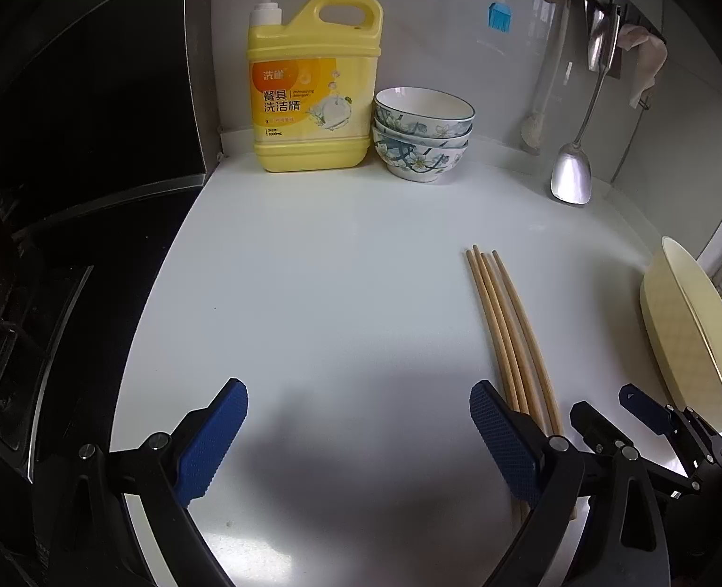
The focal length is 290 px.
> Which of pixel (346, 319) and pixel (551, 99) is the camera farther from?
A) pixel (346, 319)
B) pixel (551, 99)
B) pixel (551, 99)
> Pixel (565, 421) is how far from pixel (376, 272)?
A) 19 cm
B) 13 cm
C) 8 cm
A) 19 cm
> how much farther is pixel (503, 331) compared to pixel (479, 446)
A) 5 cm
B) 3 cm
A) 5 cm
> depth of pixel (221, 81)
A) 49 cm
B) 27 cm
B) 27 cm
